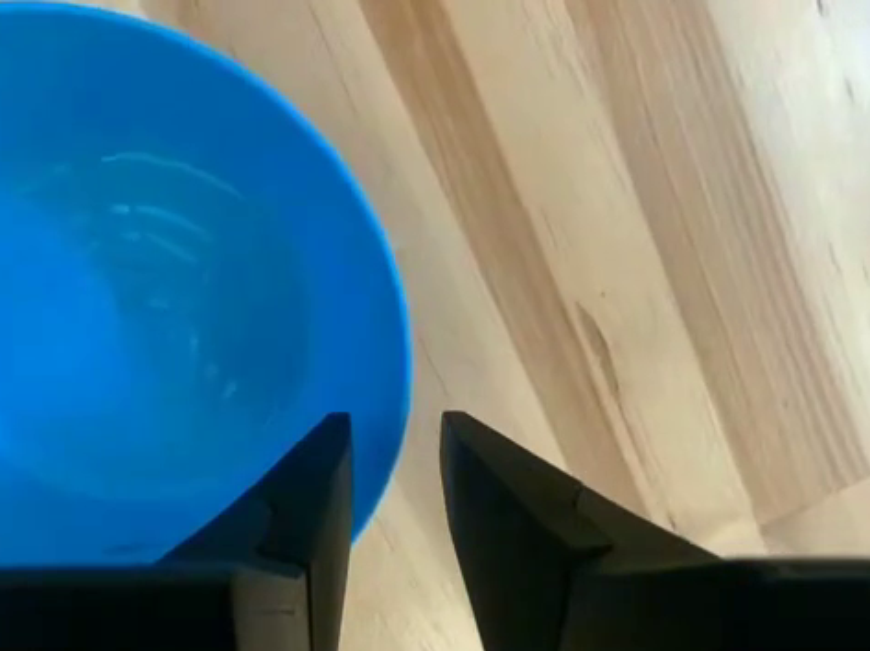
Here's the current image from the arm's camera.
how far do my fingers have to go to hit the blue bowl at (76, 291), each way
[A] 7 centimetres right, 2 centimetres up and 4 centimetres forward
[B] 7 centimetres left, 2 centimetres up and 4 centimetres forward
B
